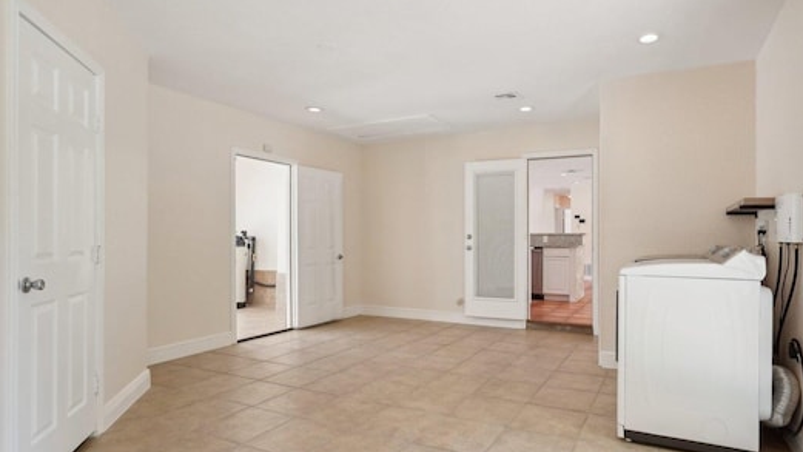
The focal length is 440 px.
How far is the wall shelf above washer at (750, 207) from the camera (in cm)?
263.7
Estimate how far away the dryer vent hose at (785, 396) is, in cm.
218.8
